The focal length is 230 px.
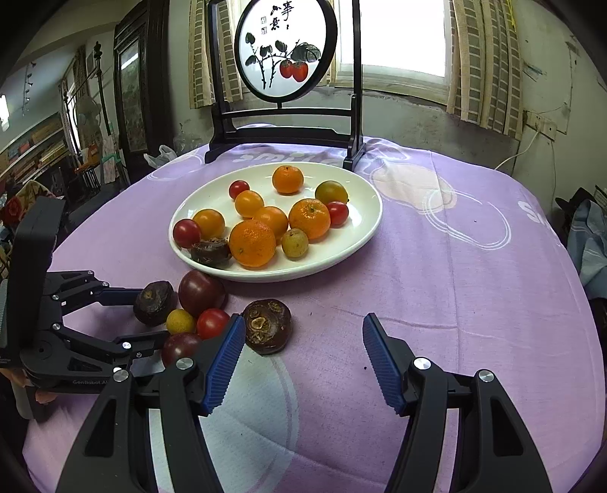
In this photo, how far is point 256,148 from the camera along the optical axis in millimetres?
516

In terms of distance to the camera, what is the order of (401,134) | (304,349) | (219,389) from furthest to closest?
(401,134) > (304,349) > (219,389)

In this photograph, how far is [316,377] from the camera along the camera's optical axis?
0.497ft

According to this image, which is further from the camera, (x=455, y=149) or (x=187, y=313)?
(x=455, y=149)

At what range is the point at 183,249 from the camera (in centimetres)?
21.9

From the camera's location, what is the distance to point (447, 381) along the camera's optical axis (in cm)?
6.2

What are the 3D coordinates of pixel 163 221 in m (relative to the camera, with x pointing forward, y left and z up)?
(0.307, 0.215, 0.056)

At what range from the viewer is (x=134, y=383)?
2.36 inches

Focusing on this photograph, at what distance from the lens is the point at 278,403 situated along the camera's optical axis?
0.138 metres

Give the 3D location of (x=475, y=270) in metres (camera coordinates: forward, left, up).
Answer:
(0.210, -0.190, -0.014)

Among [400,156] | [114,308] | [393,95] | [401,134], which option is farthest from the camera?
[401,134]

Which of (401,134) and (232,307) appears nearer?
(232,307)

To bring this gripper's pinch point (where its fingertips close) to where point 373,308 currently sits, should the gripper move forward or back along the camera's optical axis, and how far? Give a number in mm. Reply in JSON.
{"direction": "forward", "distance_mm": 64}

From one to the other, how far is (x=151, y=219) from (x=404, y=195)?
402 millimetres

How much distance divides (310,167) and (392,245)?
7.33 inches

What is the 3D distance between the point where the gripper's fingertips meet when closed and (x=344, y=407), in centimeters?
7.0

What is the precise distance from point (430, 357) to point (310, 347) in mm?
96

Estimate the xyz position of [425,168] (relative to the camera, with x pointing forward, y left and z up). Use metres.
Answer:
(0.389, -0.236, 0.175)

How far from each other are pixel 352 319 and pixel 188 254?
16.8cm

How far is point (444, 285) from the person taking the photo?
0.667ft

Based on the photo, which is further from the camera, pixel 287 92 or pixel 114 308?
pixel 287 92

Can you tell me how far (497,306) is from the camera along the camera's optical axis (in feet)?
0.571

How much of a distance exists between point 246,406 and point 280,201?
25.9 cm

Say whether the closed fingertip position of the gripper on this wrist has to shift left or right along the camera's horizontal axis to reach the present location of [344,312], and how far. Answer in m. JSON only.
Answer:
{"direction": "right", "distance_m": 0.033}

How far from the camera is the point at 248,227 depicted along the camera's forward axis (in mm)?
204

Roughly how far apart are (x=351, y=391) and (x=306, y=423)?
0.039 meters

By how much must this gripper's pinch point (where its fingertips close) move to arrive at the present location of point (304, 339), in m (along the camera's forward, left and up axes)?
(0.046, 0.001, -0.027)
